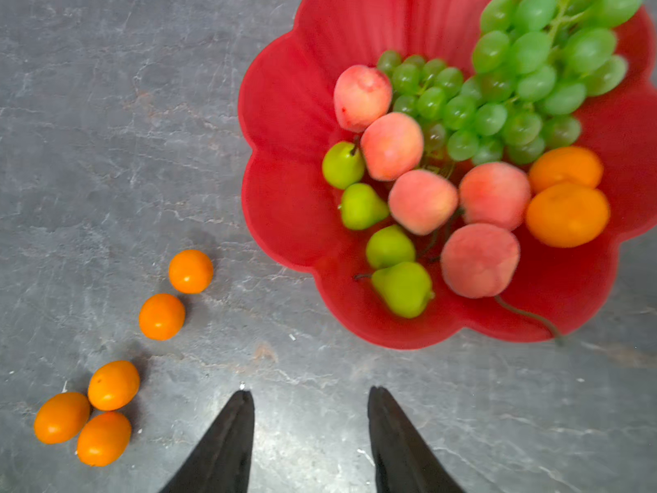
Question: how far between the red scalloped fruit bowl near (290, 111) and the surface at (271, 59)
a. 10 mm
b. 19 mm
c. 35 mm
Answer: c

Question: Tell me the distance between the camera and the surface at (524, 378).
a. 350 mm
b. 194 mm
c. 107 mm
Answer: b

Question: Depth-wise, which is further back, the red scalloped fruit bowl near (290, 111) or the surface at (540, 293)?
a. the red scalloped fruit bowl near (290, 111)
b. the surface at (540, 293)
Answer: a

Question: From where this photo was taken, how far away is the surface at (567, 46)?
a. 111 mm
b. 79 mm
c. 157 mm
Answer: c

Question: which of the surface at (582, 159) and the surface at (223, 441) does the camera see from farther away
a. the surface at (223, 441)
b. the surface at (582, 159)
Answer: b

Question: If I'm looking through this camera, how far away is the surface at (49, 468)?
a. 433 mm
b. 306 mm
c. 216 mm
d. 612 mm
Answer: c

